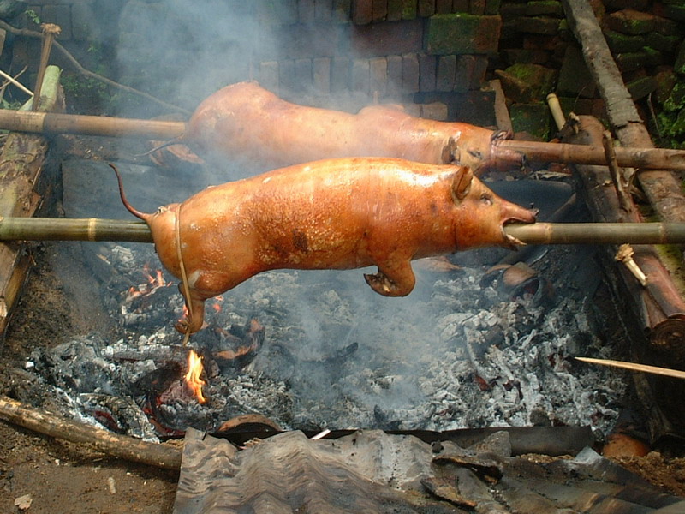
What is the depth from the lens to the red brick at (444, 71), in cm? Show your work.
Edges: (447, 55), (445, 92)
Real size across the view ≈ 41.2 cm
Size in the image = √((447 − 445)² + (92 − 55)²) = 37 px
Focal length ≈ 590 px
Depth = focal length × real size / size in the image = 590 × 41.2 / 37 = 657.0 cm
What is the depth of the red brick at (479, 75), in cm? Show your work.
Edges: (482, 56), (475, 90)
Real size across the view ≈ 38.7 cm
Size in the image = √((482 − 475)² + (90 − 56)²) = 35 px
Depth = focal length × real size / size in the image = 590 × 38.7 / 35 = 652.4 cm
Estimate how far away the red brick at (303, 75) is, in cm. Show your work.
Edges: (304, 58), (306, 91)
Real size across the view ≈ 37.0 cm
Size in the image = √((306 − 304)² + (91 − 58)²) = 33 px
Depth = focal length × real size / size in the image = 590 × 37.0 / 33 = 661.5 cm
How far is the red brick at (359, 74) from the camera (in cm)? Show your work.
Edges: (360, 59), (359, 92)
Real size across the view ≈ 36.3 cm
Size in the image = √((360 − 359)² + (92 − 59)²) = 33 px
Depth = focal length × real size / size in the image = 590 × 36.3 / 33 = 649.0 cm
